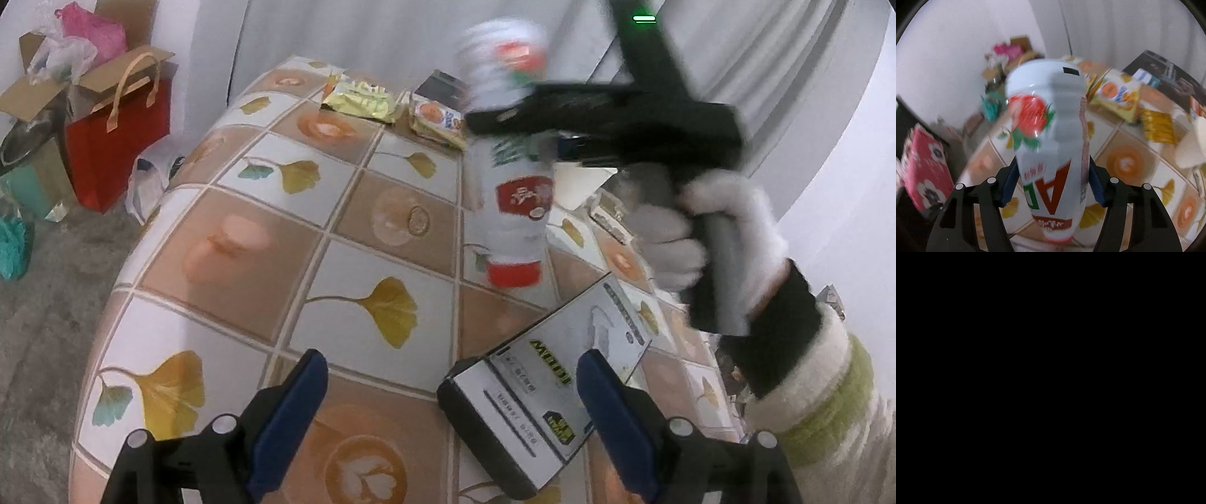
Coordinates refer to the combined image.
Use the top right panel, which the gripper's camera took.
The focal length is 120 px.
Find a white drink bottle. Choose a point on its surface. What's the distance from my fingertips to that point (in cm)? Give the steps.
Where the fingertips would meet: pixel (1055, 160), depth: about 12.9 cm
White drink bottle: pixel (1049, 139), depth: about 7.7 cm
Ahead = object depth - fingertip depth = 7.7 - 12.9 = -5.2 cm
Right of the fingertips: about -0.5 cm
Down from the fingertips: about -2.9 cm
Distance = sqrt(ahead^2 + right^2 + down^2) = sqrt((-5.2)^2 + (-0.5)^2 + (-2.9)^2) = 6.0 cm
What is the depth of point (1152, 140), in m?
0.157
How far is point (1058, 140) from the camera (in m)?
0.077
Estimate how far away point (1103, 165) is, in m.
0.163
